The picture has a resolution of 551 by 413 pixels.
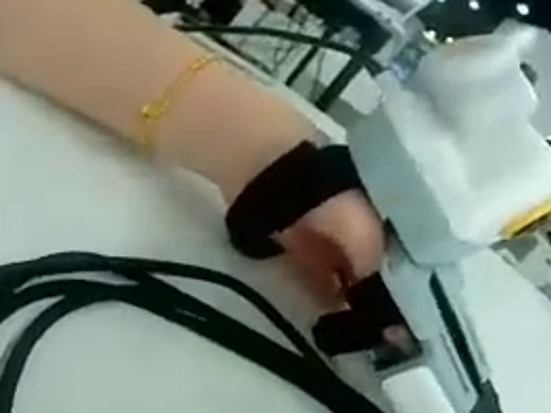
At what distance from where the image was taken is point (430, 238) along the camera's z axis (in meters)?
0.14

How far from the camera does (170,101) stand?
0.649 ft

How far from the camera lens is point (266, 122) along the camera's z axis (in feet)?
0.64

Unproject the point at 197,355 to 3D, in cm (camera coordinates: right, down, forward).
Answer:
(-2.8, 5.0, 14.2)

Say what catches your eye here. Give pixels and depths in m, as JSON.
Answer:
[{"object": "white desktop", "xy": [69, 220], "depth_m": 0.154}]

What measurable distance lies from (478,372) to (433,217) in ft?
0.27

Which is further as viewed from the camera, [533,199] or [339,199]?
[339,199]

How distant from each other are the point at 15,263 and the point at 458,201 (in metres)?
0.14

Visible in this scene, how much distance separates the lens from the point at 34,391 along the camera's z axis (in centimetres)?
9.5

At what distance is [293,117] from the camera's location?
20.0 centimetres

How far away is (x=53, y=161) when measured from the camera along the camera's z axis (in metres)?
0.17

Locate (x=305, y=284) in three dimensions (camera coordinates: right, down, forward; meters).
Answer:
(0.015, 0.040, 0.224)

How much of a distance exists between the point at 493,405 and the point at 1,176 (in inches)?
8.80

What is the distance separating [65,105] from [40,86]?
18 millimetres

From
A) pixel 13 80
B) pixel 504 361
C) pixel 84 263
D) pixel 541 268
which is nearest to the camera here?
pixel 84 263

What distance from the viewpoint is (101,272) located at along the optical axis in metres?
0.14

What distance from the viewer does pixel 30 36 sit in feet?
0.61

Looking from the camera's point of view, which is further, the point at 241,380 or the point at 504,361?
the point at 504,361
